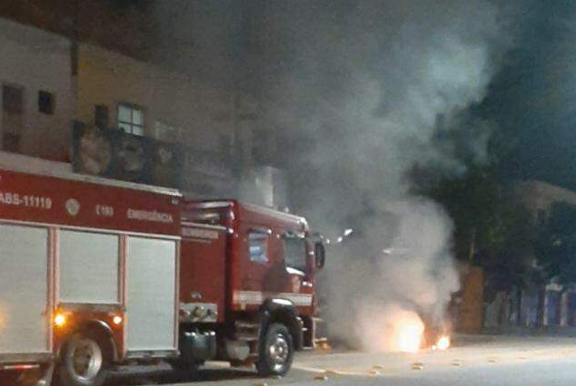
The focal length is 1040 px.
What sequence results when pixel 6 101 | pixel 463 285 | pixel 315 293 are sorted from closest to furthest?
pixel 315 293, pixel 6 101, pixel 463 285

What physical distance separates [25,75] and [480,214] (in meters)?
16.7

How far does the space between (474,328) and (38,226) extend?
3020 cm

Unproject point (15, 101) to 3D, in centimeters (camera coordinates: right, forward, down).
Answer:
(-590, 2254, -197)

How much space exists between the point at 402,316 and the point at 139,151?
765 centimetres

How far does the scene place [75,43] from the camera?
78.2ft

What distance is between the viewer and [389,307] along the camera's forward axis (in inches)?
1010

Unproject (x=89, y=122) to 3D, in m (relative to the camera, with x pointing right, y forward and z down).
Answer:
(-4.67, 24.42, -1.64)

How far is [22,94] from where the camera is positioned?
892 inches

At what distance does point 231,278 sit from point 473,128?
14440 millimetres

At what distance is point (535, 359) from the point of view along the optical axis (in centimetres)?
2226

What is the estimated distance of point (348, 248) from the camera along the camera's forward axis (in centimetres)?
2557

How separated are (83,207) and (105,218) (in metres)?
0.42

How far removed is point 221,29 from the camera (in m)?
25.7

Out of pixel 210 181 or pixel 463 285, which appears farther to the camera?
pixel 463 285

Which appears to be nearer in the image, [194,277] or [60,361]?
[60,361]

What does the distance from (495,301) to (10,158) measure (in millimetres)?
28222

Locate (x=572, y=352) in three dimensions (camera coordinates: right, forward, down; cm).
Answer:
(694, 2544, 387)

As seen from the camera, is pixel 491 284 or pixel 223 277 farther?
pixel 491 284

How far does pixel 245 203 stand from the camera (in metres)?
16.3

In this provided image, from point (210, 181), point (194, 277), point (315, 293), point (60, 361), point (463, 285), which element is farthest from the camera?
point (463, 285)

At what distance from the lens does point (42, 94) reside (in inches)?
913

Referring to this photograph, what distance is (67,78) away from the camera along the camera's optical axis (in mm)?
23806
